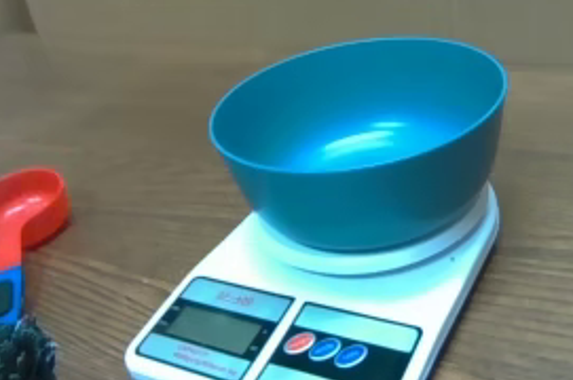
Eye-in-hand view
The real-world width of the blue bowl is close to 15 centimetres.
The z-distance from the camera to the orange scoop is 50 centimetres.
